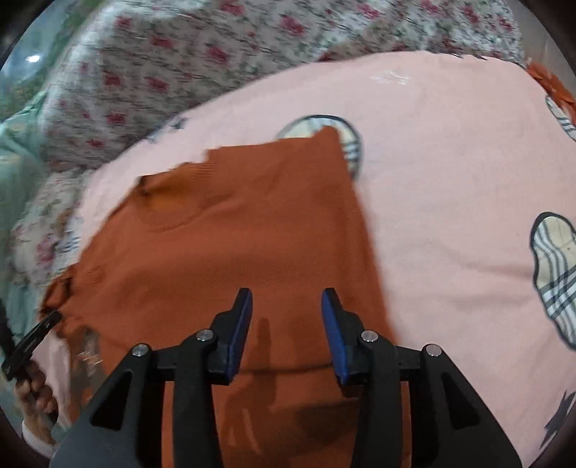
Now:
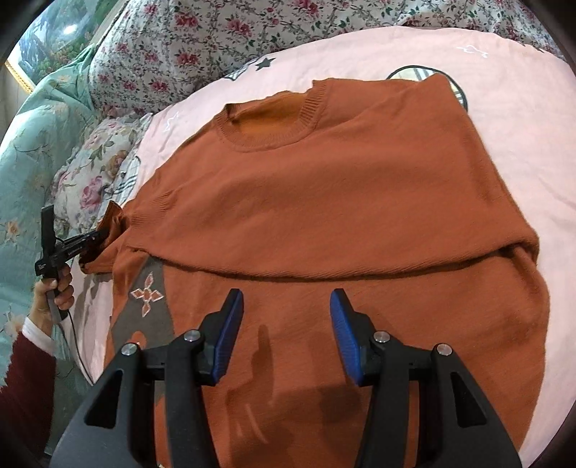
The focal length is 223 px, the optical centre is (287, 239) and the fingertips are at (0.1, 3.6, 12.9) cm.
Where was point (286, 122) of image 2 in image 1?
[182, 199]
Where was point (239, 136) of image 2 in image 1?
[146, 213]
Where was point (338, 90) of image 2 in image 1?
[225, 162]
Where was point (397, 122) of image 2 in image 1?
[274, 197]
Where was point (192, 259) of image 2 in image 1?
[114, 335]
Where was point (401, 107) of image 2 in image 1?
[279, 178]
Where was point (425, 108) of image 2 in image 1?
[301, 176]
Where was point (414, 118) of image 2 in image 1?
[290, 191]
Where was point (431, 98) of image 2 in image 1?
[309, 164]
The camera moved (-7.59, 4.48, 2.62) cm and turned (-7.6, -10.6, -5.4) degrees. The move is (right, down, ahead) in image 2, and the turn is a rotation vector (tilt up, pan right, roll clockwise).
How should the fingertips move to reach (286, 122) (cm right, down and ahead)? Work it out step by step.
Match in image 1: (182, 199)
Lens distortion: too large to triangulate
Estimated depth ≈ 23.5 cm
Right of the camera ≈ 0.0 cm
Down from the camera ≈ -13.7 cm
From the fingertips = (right, down, depth) - fingertips = (0.0, -13.7, 23.5) - (0.1, 3.6, 12.9) = (-0.1, -17.3, 10.6) cm
If I closed now, would that point be between the fingertips? no
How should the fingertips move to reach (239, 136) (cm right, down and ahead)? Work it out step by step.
Match in image 1: (146, 213)
Lens distortion: too large to triangulate
Estimated depth ≈ 25.3 cm
Right of the camera ≈ -5.9 cm
Down from the camera ≈ -12.8 cm
From the fingertips = (right, down, depth) - fingertips = (-5.9, -12.8, 25.3) - (0.1, 3.6, 12.9) = (-6.0, -16.4, 12.4) cm
If I closed now, would that point be between the fingertips? no
